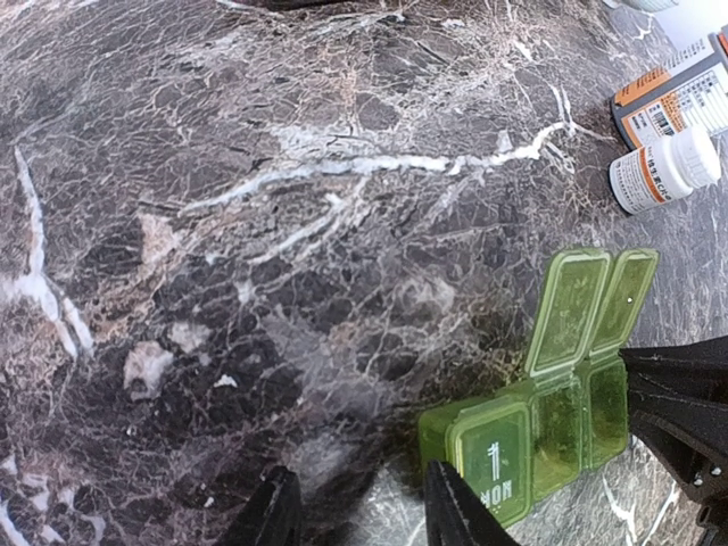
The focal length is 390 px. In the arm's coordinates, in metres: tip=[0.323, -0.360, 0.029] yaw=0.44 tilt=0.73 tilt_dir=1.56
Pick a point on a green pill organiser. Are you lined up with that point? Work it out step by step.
Green pill organiser: pixel (519, 444)
Spot straight below the gripper: (346, 468)
Error right in the image ~ 0.043 m
Error up in the image ~ 0.006 m
Image right, in the arm's axes = (cos(yaw), sin(yaw)) = (cos(0.44), sin(0.44)) = (0.905, 0.426)
Image up, in the arm's axes = (-sin(yaw), cos(yaw)) = (-0.426, 0.905)
Move = error right * image right + error up * image up = 0.043 * (0.905, 0.426) + 0.006 * (-0.426, 0.905) = (0.036, 0.024) m
Target = tip + move = (0.323, -0.360) + (0.036, 0.024) = (0.359, -0.336) m
Distance to move = sqrt(0.036**2 + 0.024**2) = 0.043 m
Lined up (within 0.02 m)? 0.043 >= 0.02, so no
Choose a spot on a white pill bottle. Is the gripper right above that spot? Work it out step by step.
White pill bottle: pixel (661, 173)
Spot straight below the gripper: (346, 468)
Error right in the image ~ 0.150 m
Error up in the image ~ 0.110 m
Image right, in the arm's axes = (cos(yaw), sin(yaw)) = (cos(0.44), sin(0.44)) = (0.905, 0.426)
Image up, in the arm's axes = (-sin(yaw), cos(yaw)) = (-0.426, 0.905)
Move = error right * image right + error up * image up = 0.150 * (0.905, 0.426) + 0.110 * (-0.426, 0.905) = (0.089, 0.163) m
Target = tip + move = (0.323, -0.360) + (0.089, 0.163) = (0.412, -0.197) m
Distance to move = sqrt(0.089**2 + 0.163**2) = 0.186 m
Lined up (within 0.02 m)? 0.186 >= 0.02, so no
